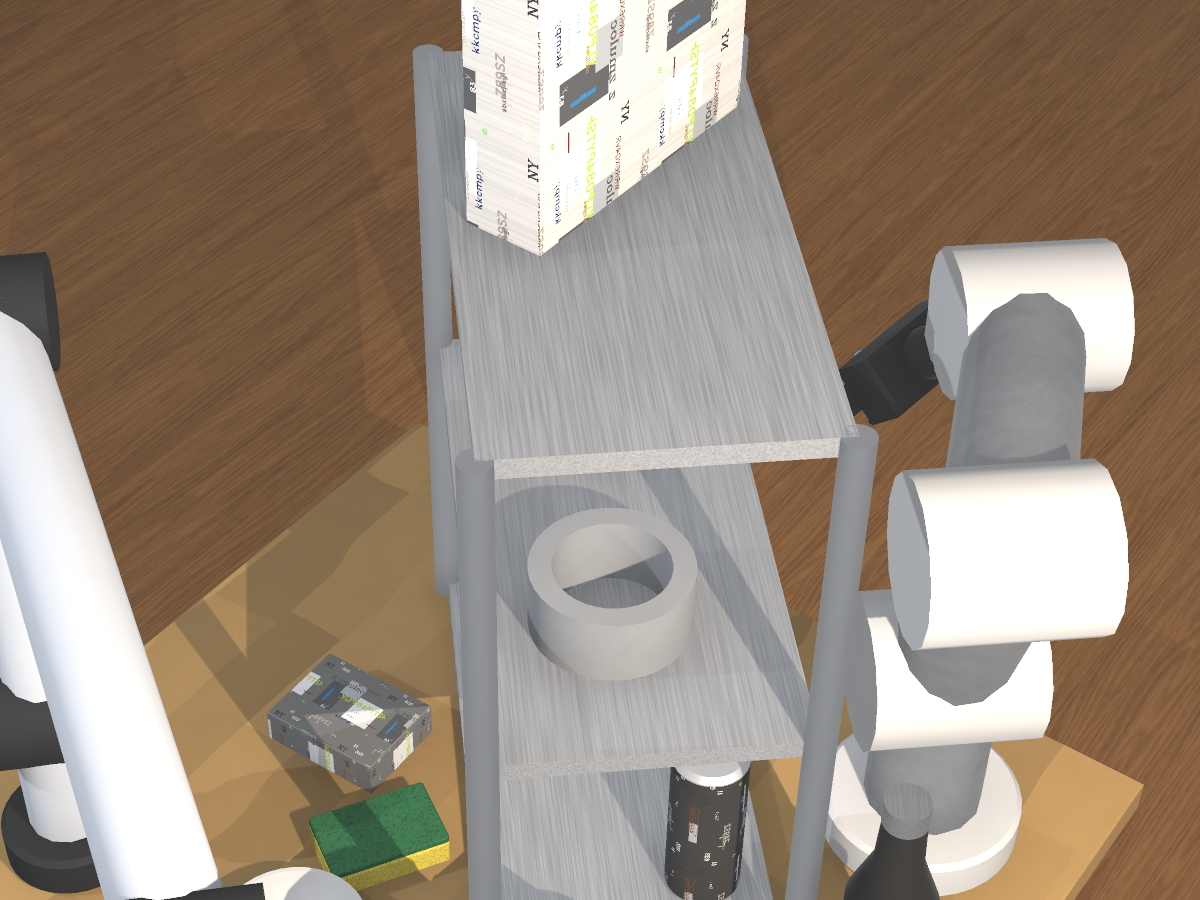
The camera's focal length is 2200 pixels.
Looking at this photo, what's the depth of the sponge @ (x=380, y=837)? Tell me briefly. The range from the camera to the sponge @ (x=380, y=837) is 1.55 metres.
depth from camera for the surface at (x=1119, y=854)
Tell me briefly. The estimated depth of the surface at (x=1119, y=854) from the camera is 2.39 metres.
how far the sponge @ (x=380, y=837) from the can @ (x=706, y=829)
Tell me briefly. Measured point to point, the sponge @ (x=380, y=837) and the can @ (x=706, y=829) are 0.24 metres apart.
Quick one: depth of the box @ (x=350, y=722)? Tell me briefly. The depth of the box @ (x=350, y=722) is 1.63 metres.
